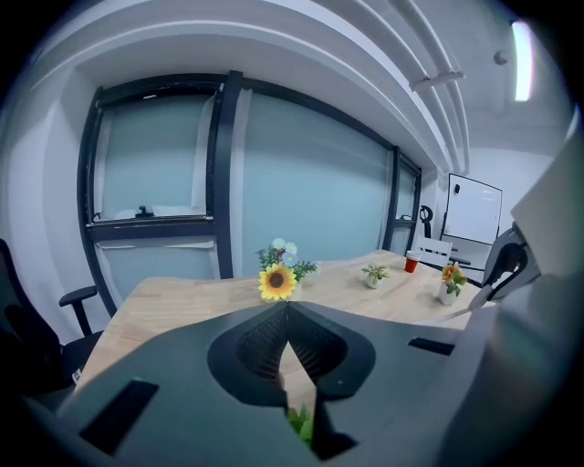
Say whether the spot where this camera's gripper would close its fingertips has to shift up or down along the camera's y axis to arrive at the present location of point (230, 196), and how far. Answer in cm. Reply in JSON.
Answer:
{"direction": "up", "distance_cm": 26.7}

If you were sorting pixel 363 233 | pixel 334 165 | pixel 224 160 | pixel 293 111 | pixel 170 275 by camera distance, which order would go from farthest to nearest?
1. pixel 363 233
2. pixel 334 165
3. pixel 293 111
4. pixel 170 275
5. pixel 224 160

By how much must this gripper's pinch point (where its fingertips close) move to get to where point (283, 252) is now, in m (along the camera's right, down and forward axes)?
(-0.023, -0.006, 0.239)

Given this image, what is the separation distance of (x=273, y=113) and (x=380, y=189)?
4.122 ft

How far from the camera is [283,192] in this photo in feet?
2.852

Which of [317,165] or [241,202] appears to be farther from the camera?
[317,165]

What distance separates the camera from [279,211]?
0.889 meters

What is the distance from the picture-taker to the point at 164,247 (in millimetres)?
622

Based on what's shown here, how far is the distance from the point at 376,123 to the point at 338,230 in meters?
1.011

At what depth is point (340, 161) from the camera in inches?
39.15

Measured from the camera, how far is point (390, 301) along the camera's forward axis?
0.370 metres

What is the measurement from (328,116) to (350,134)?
26.7 cm

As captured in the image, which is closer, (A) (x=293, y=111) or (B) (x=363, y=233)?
(A) (x=293, y=111)

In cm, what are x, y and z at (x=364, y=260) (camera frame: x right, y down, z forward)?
(42.7, 15.1, 71.3)

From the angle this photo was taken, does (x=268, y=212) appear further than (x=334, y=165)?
No

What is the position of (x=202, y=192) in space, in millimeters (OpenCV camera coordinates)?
(-483, -228, 671)

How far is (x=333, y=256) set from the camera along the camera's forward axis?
1178 millimetres

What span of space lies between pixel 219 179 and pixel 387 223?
5.445 feet

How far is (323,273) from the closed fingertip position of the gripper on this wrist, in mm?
488

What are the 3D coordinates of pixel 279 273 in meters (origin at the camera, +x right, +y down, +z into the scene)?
(-0.022, 0.093, 0.315)

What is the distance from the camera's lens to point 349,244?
4.043ft

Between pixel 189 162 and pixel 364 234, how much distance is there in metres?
1.539

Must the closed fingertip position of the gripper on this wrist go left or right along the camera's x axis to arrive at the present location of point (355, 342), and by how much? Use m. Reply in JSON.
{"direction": "right", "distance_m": 0.020}

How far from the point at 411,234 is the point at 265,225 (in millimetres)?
2282

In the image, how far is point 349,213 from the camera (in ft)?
3.754

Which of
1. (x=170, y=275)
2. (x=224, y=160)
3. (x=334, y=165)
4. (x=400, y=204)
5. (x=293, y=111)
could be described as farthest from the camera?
(x=400, y=204)

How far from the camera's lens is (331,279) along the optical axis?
517 millimetres
